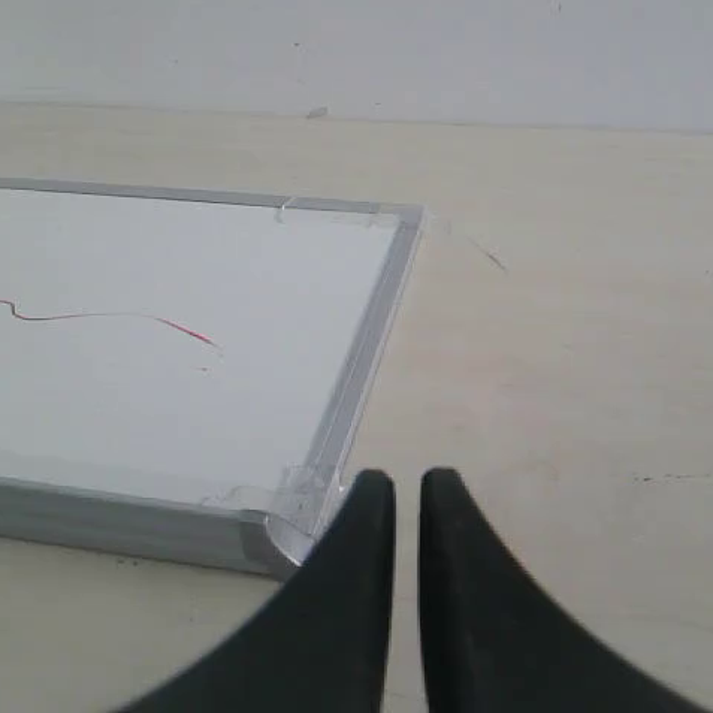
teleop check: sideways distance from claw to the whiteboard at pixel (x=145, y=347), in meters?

left: 0.149 m

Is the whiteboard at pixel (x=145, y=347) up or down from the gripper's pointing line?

down

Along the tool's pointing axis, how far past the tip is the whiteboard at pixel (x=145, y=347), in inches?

roughly 11.2 in

